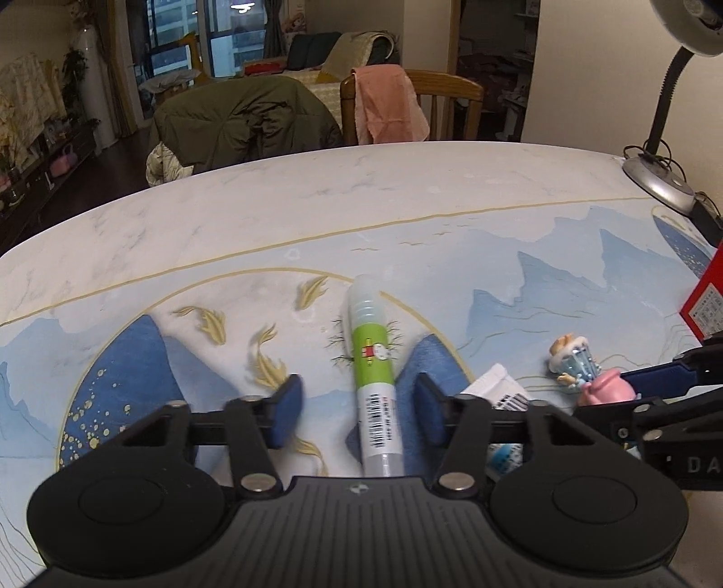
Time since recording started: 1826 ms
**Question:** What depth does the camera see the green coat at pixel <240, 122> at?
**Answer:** around 88.2 cm

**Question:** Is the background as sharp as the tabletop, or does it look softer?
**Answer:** The background looks a little softer and dimmer than the tabletop.

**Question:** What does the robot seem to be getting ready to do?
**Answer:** It seems to be lining up to grasp the white and green tube-shaped item on the table.

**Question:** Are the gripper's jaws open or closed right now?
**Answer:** The jaws are open, with a clear gap between them.

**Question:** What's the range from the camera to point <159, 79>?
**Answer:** around 216.3 cm

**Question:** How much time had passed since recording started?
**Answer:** 1826 ms

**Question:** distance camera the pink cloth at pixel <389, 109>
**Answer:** around 86.0 cm

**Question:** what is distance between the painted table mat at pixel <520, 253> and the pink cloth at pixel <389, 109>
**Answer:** around 79.7 cm

